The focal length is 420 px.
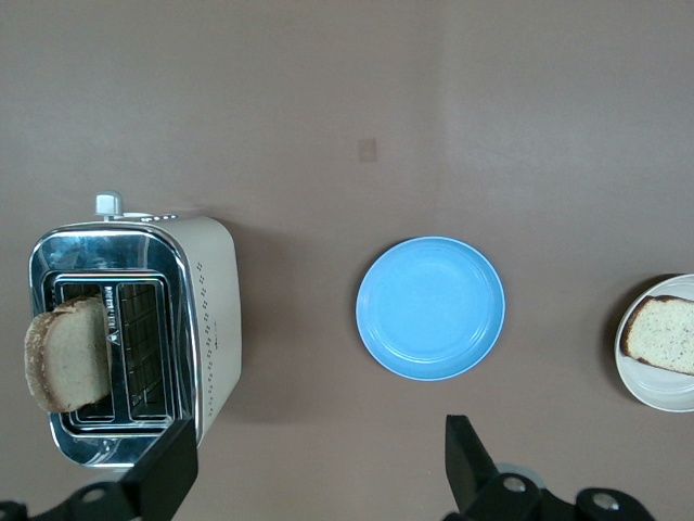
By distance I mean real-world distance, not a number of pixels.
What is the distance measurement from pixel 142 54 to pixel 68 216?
0.23 meters

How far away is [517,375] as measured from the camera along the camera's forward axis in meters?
0.60

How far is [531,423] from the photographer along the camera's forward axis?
615mm

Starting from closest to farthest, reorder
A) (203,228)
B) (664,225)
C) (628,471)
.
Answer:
(203,228) → (664,225) → (628,471)

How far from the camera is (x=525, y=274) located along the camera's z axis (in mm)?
577

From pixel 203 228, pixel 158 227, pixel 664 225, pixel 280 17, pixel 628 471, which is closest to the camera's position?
pixel 158 227

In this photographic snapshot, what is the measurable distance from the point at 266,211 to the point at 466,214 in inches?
10.56

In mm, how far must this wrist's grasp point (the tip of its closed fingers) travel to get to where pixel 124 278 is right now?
303

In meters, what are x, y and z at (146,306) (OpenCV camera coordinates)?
(-0.211, 0.043, 0.433)

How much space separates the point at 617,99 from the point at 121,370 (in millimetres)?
666

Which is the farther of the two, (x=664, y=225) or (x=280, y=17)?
(x=664, y=225)

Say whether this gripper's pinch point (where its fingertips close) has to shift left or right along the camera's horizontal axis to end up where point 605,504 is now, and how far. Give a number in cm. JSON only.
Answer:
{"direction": "right", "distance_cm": 6.7}

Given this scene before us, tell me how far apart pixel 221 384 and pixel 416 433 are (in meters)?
0.30

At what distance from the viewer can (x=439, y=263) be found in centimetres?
56.5

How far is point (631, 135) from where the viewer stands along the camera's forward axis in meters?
0.55

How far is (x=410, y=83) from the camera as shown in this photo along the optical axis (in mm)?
534

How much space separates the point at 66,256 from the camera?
385 mm

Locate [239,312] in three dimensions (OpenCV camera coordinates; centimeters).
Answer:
(-14.8, 6.2, 55.7)

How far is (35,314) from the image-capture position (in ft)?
1.29

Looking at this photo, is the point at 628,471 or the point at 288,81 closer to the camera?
the point at 288,81

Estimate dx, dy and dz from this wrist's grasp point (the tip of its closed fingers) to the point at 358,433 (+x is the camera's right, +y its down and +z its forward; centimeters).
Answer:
(2.2, 18.5, 45.1)

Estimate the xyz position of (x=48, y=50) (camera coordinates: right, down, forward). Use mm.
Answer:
(-381, -270, 525)

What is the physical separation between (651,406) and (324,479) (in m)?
0.48

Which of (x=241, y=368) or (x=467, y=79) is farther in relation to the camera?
(x=241, y=368)

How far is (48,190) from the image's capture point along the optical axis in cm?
55.3

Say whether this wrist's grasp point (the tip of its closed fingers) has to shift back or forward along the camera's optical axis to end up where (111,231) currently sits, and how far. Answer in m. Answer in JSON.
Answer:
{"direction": "forward", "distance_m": 0.218}

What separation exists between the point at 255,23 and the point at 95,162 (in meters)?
0.27
